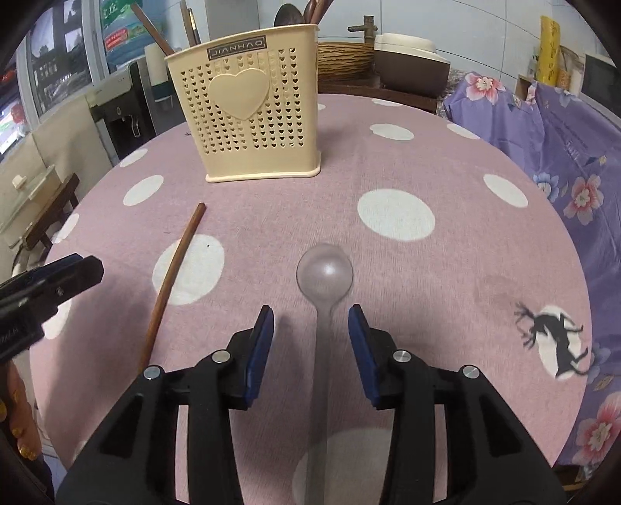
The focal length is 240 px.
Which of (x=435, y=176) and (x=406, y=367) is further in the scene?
(x=435, y=176)

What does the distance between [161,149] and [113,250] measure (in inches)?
10.30

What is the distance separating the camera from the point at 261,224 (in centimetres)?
19.9

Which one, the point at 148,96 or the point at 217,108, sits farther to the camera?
the point at 148,96

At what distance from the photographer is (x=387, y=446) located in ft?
0.288

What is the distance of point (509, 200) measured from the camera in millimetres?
210

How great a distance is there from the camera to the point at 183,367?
12.1 cm

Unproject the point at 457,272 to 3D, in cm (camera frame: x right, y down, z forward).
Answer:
(11.0, 1.6, 15.5)

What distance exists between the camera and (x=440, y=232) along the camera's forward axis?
0.598 ft

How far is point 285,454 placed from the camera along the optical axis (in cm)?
8.9

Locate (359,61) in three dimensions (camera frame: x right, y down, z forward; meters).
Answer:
(0.160, -0.622, 0.591)

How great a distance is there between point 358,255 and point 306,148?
0.120m

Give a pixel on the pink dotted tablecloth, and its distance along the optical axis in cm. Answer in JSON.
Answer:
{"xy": [446, 279], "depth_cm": 15.2}

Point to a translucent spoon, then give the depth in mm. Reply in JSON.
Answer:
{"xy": [325, 271], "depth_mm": 149}

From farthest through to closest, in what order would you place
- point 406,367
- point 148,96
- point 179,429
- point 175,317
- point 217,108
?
point 148,96
point 217,108
point 175,317
point 179,429
point 406,367

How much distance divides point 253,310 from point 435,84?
728 millimetres

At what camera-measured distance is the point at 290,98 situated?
17.8 cm

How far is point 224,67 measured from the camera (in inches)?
5.91

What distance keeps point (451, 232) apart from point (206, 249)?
0.208 m
